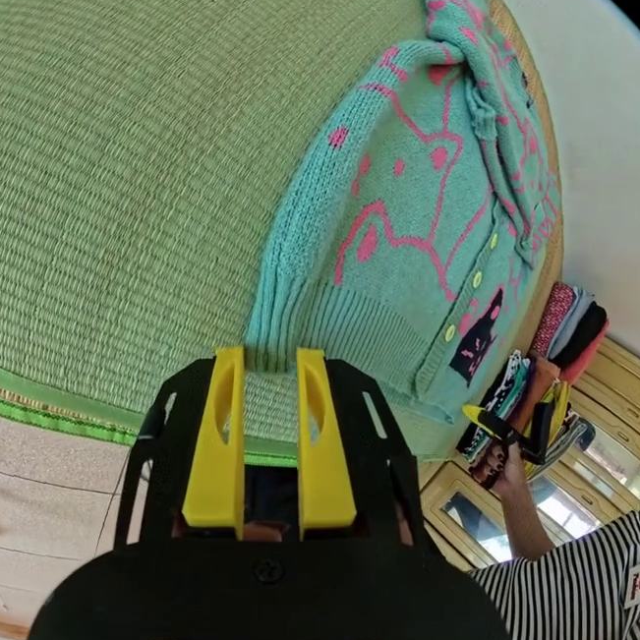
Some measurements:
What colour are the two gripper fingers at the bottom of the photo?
Yellow
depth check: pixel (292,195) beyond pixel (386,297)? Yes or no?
No.
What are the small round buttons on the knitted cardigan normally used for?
Fastening it closed
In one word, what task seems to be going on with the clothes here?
Folding
